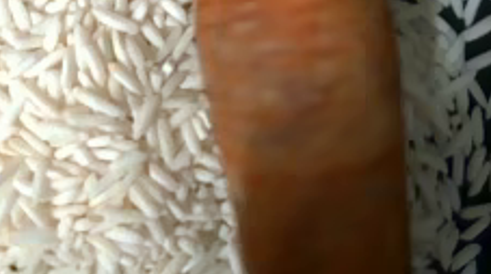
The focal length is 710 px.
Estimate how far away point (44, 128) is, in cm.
11.3
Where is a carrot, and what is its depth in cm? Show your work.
Pixel: (293, 22)
Edges: (236, 204), (402, 174)
Size in the image = √((402 − 236)² + (204 − 174)²) = 169 px
Real size ≈ 2.1 cm
Depth = focal length × real size ÷ size in the image = 710 × 2.1 ÷ 169 = 8.8 cm
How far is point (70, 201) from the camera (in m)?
0.115
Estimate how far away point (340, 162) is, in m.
0.086
